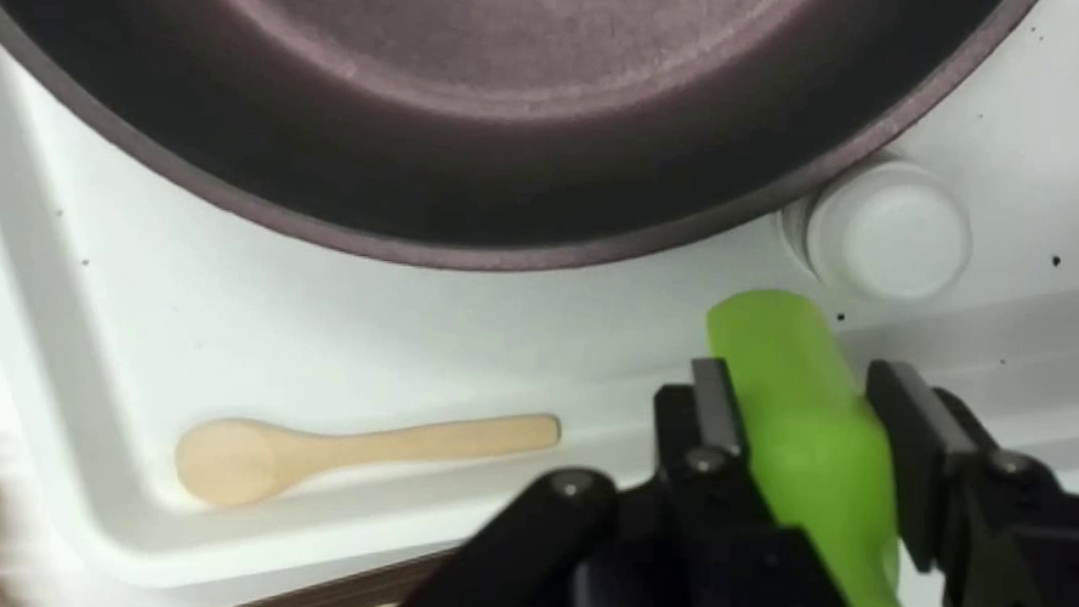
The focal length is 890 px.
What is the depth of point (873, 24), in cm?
23.8
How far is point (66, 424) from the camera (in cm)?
28.0
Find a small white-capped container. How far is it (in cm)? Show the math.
Location: (893, 233)
Edges: (824, 284), (951, 193)
Span in the image = √((951 − 824)² + (284 − 193)²) = 156 px
True span ≈ 3.7 cm
Distance = focal length × true span / span in the image = 890 × 3.7 / 156 = 21.1 cm
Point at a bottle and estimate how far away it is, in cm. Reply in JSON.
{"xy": [811, 418], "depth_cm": 15.3}
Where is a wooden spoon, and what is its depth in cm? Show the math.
Location: (244, 463)
Edges: (174, 464), (489, 458)
Span in the image = √((489 − 174)² + (464 − 458)²) = 315 px
True span ≈ 10.7 cm
Distance = focal length × true span / span in the image = 890 × 10.7 / 315 = 30.2 cm
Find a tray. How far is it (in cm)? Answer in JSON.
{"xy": [39, 391], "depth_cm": 27.6}
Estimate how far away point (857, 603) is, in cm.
13.8
